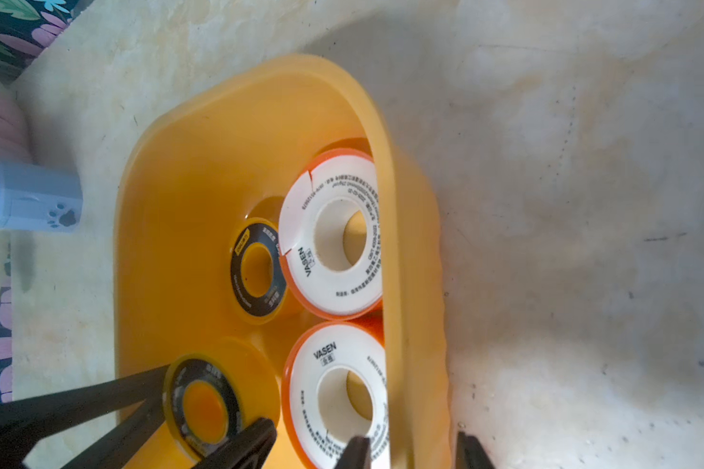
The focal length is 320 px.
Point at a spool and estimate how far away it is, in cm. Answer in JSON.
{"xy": [329, 240], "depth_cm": 15.3}
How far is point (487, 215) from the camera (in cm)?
14.1
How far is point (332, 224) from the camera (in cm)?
15.3
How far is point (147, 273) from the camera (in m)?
0.166
